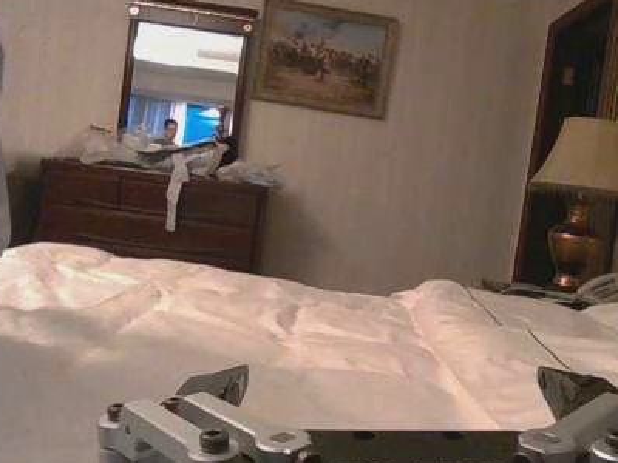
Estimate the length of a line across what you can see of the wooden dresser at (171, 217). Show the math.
Real span ≈ 114.4 cm
Edges: (42, 200), (261, 230)
Apparent span = √((261 − 42)² + (230 − 200)²) = 221 px
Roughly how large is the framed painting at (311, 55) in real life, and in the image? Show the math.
Real span ≈ 82.1 cm
Edges: (259, 47), (392, 69)
Apparent span = √((392 − 259)² + (69 − 47)²) = 135 px
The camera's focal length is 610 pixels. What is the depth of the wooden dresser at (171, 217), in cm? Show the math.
Distance = focal length × real span / apparent span = 610 × 114.4 / 221 = 315.8 cm
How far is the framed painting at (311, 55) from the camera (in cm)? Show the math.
Distance = focal length × real span / apparent span = 610 × 82.1 / 135 = 371.0 cm
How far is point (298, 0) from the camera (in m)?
3.68
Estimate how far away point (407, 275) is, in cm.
387.3
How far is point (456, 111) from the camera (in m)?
3.82
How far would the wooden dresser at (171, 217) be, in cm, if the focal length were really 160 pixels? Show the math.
Distance = focal length × real span / apparent span = 160 × 114.4 / 221 = 82.8 cm
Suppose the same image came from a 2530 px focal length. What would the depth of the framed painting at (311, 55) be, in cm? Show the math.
Distance = focal length × real span / apparent span = 2530 × 82.1 / 135 = 1538.6 cm
